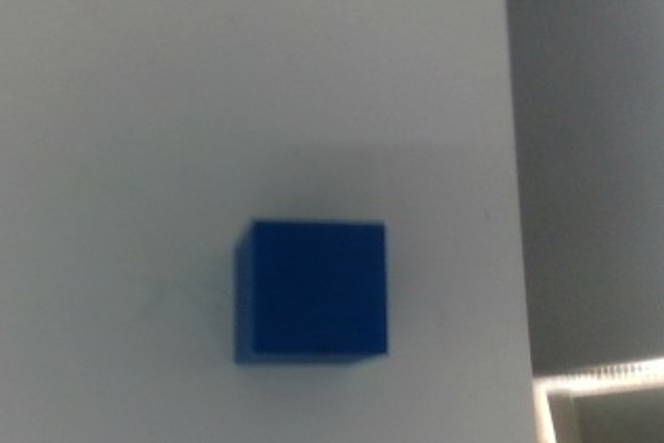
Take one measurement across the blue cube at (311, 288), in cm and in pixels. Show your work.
Real size ≈ 5.0 cm
Edges: (311, 222), (311, 362)
Apparent size = 362 - 222 = 140 px
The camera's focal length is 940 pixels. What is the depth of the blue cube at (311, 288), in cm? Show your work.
Depth = focal length · real size / apparent size = 940 · 5.0 / 140 = 33.6 cm
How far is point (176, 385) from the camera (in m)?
0.38
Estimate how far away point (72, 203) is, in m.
0.39
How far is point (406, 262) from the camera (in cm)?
39.1
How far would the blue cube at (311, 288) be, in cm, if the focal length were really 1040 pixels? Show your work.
Depth = focal length · real size / apparent size = 1040 · 5.0 / 140 = 37.1 cm
